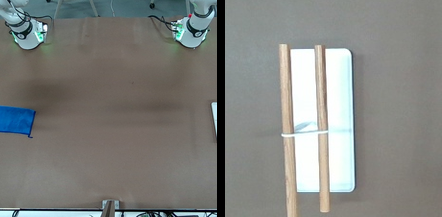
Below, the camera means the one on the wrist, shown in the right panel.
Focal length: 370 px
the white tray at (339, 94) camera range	62 cm.
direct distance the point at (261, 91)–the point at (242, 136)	9 cm.
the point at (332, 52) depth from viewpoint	62 cm.
